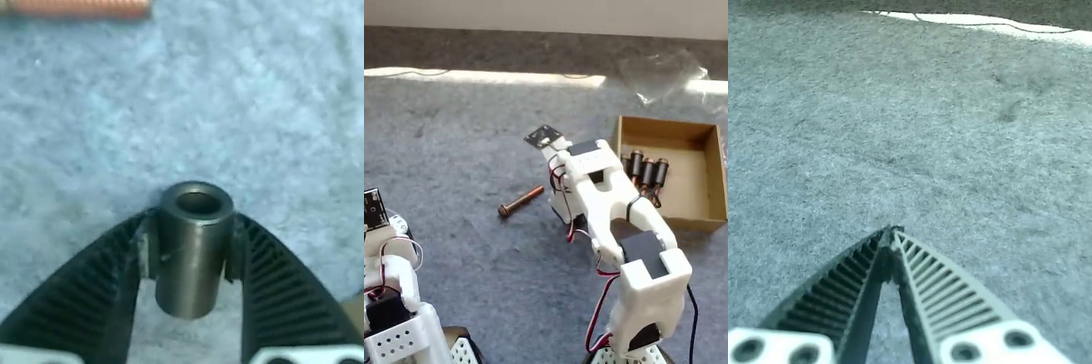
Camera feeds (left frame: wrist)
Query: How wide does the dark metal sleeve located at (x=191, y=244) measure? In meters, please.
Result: 0.017 m
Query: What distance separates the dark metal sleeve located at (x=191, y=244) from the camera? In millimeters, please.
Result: 103 mm
